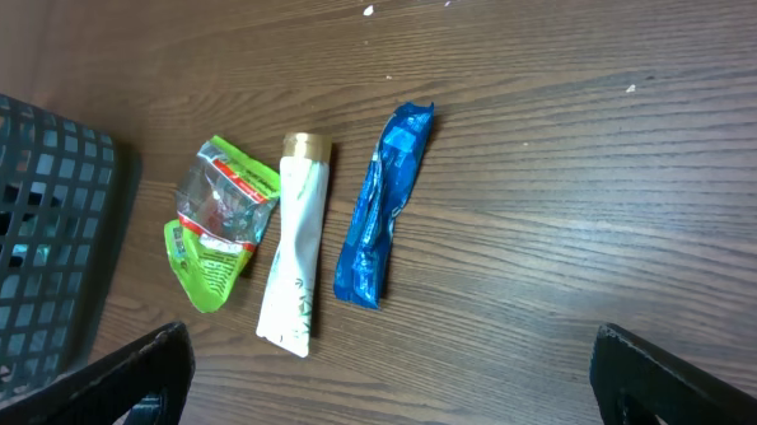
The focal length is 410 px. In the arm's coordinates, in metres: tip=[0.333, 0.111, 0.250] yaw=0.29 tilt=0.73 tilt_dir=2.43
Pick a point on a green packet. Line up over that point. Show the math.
Green packet: pixel (228, 194)
Going straight down, the gripper lands at: (533, 290)
Offset right in the picture ≈ -0.312 m
Offset up in the picture ≈ 0.094 m
Picture right, in the arm's axes = (cos(yaw), sin(yaw)) = (cos(0.29), sin(0.29)) = (0.958, 0.286)
Picture up, in the arm's axes = (-sin(yaw), cos(yaw)) = (-0.286, 0.958)
Move = offset right × picture right + offset up × picture up = -0.312 × (0.958, 0.286) + 0.094 × (-0.286, 0.958) = (-0.326, 0.001) m
Target = tip + move = (0.333, 0.111) + (-0.326, 0.001) = (0.007, 0.112) m
Distance to move = √((-0.326)² + 0.001²) = 0.326 m
Lined up before moving (within 0.02 m)? 0.326 ≥ 0.02, so no
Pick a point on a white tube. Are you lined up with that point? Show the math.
White tube: pixel (284, 323)
Going straight down, the gripper lands at: (533, 290)
Offset right in the picture ≈ -0.228 m
Offset up in the picture ≈ -0.038 m
Picture right, in the arm's axes = (cos(yaw), sin(yaw)) = (cos(0.29), sin(0.29)) = (0.958, 0.286)
Picture up, in the arm's axes = (-sin(yaw), cos(yaw)) = (-0.286, 0.958)
Move = offset right × picture right + offset up × picture up = -0.228 × (0.958, 0.286) + (-0.038) × (-0.286, 0.958) = (-0.208, -0.102) m
Target = tip + move = (0.333, 0.111) + (-0.208, -0.102) = (0.125, 0.009) m
Distance to move = √((-0.208)² + (-0.102)²) = 0.232 m
Lined up (within 0.02 m)? 0.232 ≥ 0.02, so no
